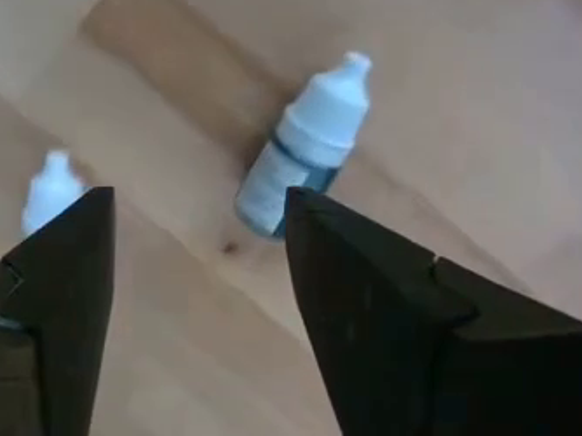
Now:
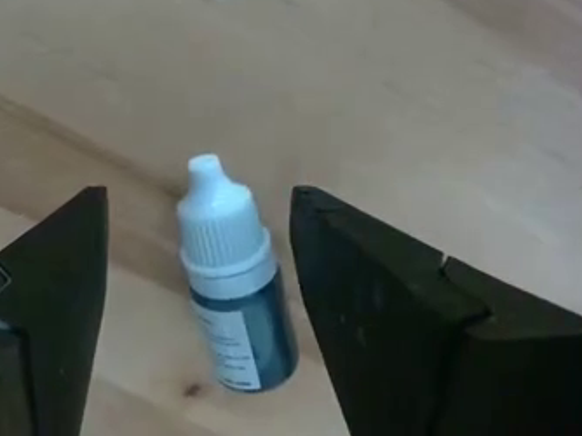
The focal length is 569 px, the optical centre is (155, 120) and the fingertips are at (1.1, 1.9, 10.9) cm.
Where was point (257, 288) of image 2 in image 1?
[333, 165]
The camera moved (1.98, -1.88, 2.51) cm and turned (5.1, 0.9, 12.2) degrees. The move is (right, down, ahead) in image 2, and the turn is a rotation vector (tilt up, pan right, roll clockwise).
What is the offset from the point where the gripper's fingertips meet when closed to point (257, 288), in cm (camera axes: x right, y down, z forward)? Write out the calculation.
Match in image 1: (333, 165)
Lens distortion: small
Corrected for the turn = (333, 165) rotated by (-5.1, -0.9, -12.2) degrees = (336, 178)
Disparity in y = 178 - 288 = -110 px
Pixels from centre = 178 - 120 = 58 px
Depth = (focal length * move down - pixels from centre * move ahead) / disparity = (569 * (-1.88) - 58 * 2.51) / (-110) = (-1069.72 - 145.58) / (-110) = -1215.3 / (-110) = 11.0 cm
Right of the camera = (x - centre x) * depth / focal length = (257 - 155) * 11.0 / 569 = 2.0 cm
Down from the camera = (y - centre y) * depth / focal length = (288 - 120) * 11.0 / 569 = 3.2 cm
Offset = (right, down, depth) - fingertips = (2.0, 3.2, 11.0) - (1.1, 1.9, 10.9) = (0.9, 1.3, 0.1) cm
Would the fingertips close on that exact spot? maybe
